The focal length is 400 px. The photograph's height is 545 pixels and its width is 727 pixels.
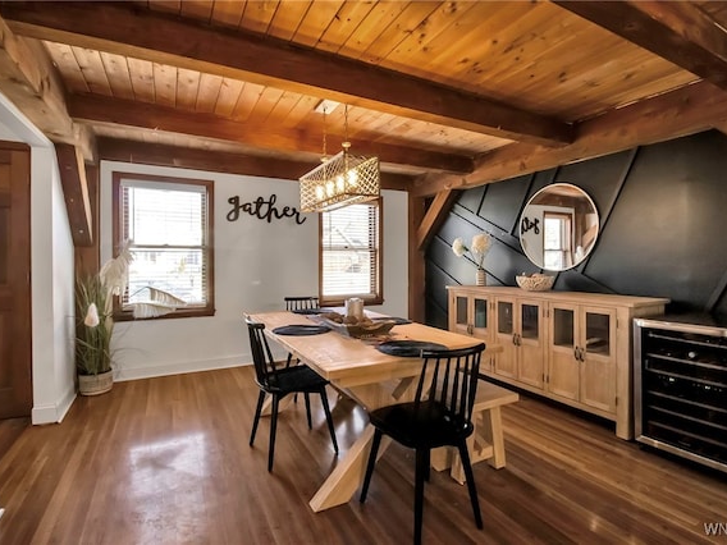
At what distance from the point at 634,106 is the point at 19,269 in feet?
16.3

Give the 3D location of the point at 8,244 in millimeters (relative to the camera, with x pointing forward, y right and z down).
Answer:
(3231, -2849, -221)

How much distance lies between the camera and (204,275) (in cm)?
462

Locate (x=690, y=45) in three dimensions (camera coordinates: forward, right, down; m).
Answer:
(1.80, 1.51, -1.05)

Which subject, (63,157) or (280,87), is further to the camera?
(63,157)

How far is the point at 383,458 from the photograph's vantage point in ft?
8.57

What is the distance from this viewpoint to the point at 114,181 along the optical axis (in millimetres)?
4158

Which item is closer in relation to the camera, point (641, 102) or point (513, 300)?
point (641, 102)

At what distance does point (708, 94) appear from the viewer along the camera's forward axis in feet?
8.17

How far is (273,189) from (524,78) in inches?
126

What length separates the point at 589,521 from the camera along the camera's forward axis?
1.97m

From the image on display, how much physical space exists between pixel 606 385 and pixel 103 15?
384cm

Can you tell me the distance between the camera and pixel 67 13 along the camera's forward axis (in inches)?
70.2

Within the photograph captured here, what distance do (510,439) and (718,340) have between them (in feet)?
4.73

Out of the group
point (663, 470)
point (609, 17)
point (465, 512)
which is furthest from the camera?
point (663, 470)

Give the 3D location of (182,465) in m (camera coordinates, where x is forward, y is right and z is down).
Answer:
(2.54, -1.15, 1.23)

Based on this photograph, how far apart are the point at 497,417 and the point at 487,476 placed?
0.35 meters

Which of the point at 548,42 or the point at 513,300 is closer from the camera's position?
the point at 548,42

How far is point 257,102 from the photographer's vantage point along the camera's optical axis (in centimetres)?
308

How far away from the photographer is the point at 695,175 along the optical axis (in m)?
2.87

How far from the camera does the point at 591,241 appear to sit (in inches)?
141

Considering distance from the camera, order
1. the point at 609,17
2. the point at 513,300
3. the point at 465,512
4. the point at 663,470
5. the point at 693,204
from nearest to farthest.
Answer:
the point at 609,17 < the point at 465,512 < the point at 663,470 < the point at 693,204 < the point at 513,300

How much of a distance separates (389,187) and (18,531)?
4.80 meters
